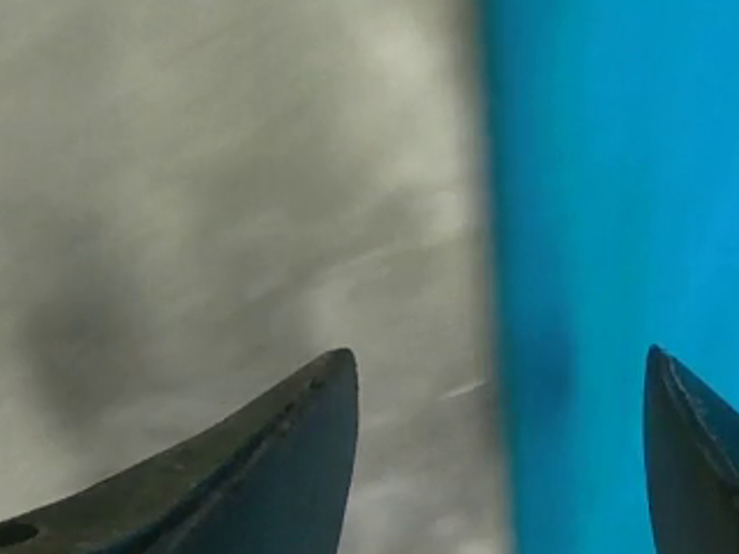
What's the depth of point (x=137, y=160) in this frame? Round it. Use a full sentence. The z-distance from the camera to point (x=137, y=160) is 14 cm.
What's the depth of point (x=197, y=508) in this frame? Round it. Use a full sentence. The z-distance from the camera to point (x=197, y=508) is 9 cm.
What's the depth of point (x=451, y=250) in this frame? Round it. Use a full sentence. The z-distance from the camera to point (x=451, y=250) is 16 cm.
What's the depth of point (x=661, y=218) in this frame? Round it. Use a full sentence. The z-distance from the camera to point (x=661, y=218) is 17 cm.
